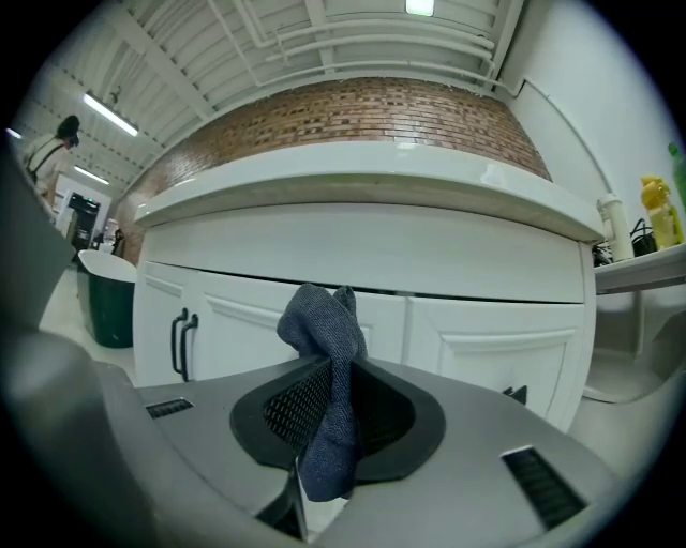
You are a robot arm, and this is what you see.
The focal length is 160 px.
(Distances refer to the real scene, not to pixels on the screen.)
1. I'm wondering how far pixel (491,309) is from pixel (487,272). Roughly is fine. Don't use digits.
Four centimetres.
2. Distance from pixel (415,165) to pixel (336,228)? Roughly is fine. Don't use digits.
Ten centimetres.
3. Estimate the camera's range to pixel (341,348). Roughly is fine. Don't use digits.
Ten centimetres.
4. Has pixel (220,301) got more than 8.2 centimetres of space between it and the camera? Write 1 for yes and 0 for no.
1
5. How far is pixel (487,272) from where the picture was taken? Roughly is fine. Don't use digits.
Thirteen centimetres.
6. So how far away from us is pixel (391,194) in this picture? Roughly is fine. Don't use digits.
Sixteen centimetres.
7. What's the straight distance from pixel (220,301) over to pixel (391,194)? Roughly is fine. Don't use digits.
Twenty-five centimetres.
